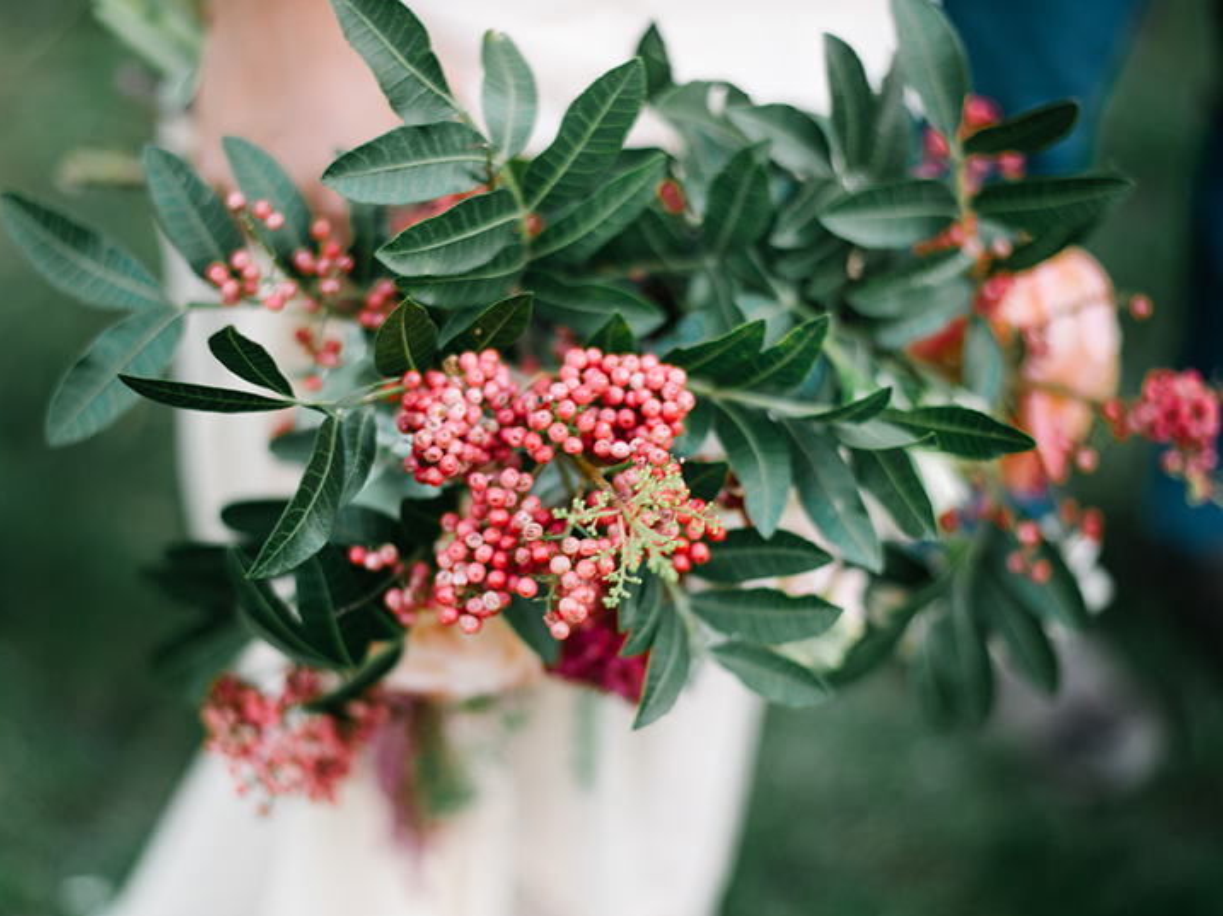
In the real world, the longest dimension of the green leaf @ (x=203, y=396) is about 47 millimeters.
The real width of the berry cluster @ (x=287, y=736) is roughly 55 millimeters.
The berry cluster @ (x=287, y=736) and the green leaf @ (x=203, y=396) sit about 148 millimeters from each other.
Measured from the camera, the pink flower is 460 millimeters away.
